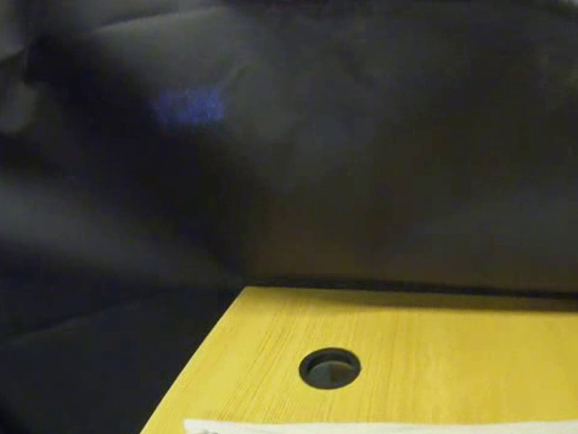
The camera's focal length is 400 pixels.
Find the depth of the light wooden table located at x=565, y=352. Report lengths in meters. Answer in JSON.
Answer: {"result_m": 0.255}
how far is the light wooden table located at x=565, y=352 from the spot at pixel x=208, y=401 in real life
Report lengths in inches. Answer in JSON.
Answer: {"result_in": 12.5}
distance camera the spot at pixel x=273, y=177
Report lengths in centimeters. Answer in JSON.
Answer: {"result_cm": 31.8}
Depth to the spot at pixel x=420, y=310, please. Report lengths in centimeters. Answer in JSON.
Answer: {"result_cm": 35.1}
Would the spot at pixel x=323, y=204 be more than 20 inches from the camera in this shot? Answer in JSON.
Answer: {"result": false}
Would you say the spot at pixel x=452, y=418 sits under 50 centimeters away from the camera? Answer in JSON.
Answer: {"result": true}
